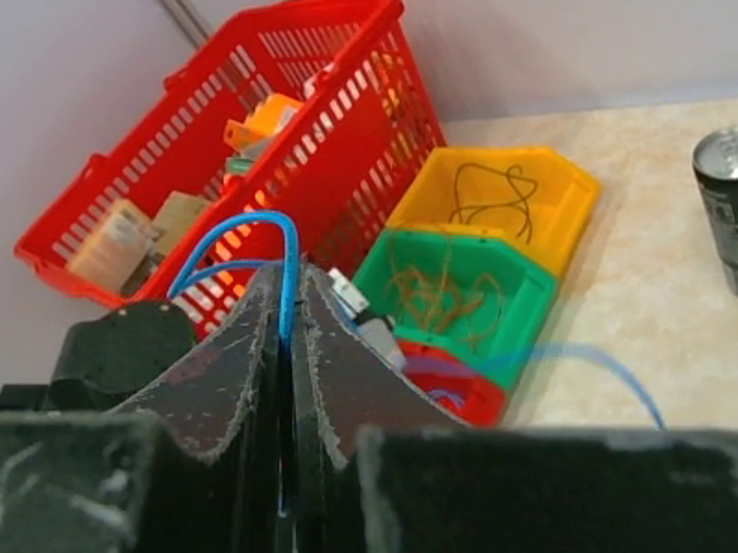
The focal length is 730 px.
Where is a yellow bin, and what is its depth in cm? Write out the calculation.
Pixel: (526, 198)
Edges: (420, 172), (586, 223)
Size in pixels = √((586 − 420)² + (223 − 172)²) = 174 px
Real size ≈ 18.5 cm
Distance = focal length × real size ÷ size in pixels = 730 × 18.5 ÷ 174 = 77.6 cm
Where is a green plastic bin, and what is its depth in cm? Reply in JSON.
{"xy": [502, 328], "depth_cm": 63.7}
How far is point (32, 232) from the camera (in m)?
0.849
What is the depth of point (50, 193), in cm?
95.5
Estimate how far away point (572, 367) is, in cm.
62.8
